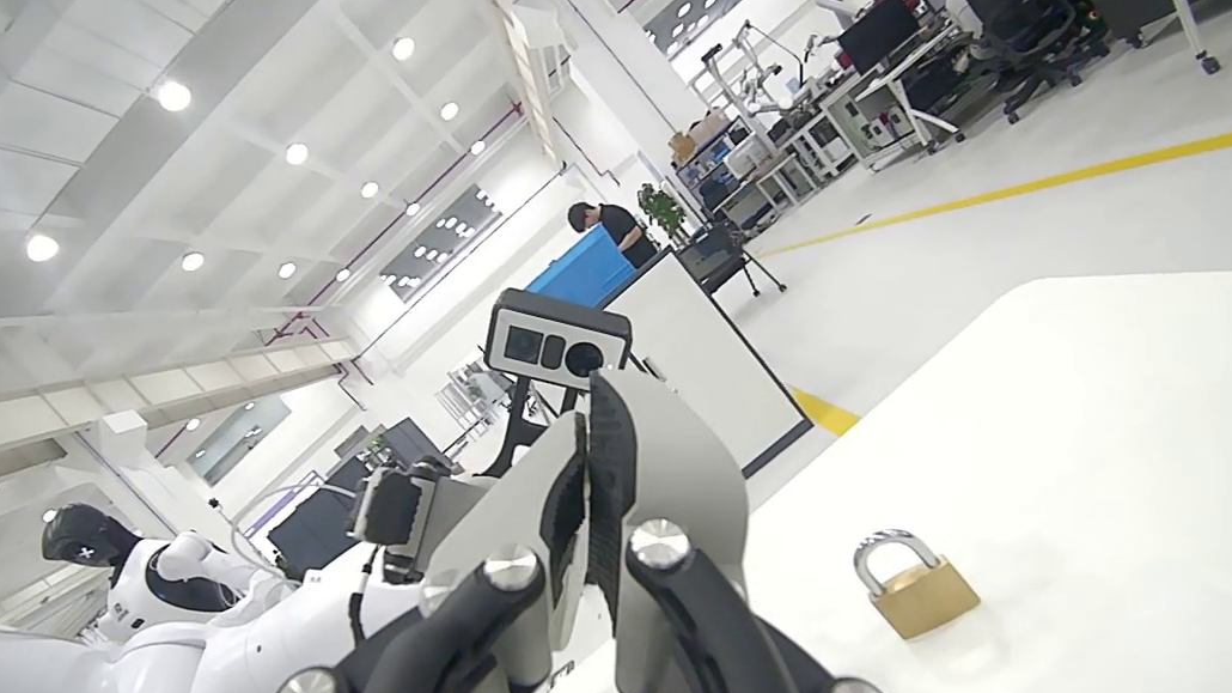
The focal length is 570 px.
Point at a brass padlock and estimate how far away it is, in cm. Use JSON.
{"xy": [929, 594], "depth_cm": 28.8}
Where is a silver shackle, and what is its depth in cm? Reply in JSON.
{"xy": [877, 541], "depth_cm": 29.3}
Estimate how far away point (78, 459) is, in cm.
453.9
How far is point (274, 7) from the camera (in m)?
3.283
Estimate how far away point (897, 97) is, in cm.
418.8
